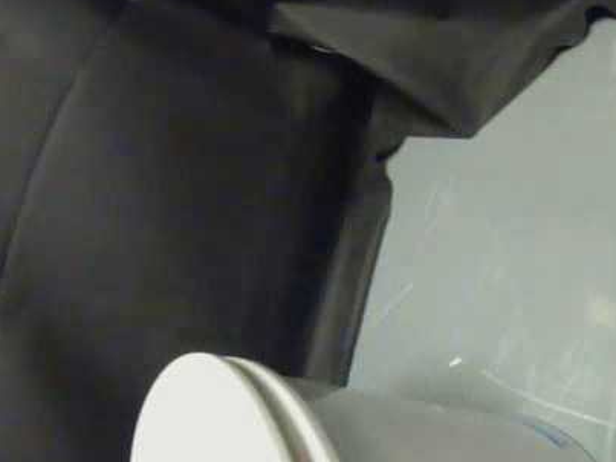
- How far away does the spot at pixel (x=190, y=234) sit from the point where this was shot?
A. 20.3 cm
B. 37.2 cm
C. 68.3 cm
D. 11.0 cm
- C
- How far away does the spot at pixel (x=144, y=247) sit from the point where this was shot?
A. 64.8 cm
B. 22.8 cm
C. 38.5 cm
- A
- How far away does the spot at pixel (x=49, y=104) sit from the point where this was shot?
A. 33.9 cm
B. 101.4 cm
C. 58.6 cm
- C
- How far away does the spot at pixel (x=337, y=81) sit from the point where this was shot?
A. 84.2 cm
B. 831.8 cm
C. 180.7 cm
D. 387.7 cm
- A
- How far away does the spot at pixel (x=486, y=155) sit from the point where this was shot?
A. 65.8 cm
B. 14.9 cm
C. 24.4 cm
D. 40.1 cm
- A
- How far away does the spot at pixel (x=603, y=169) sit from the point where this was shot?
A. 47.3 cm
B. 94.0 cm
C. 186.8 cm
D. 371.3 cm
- A
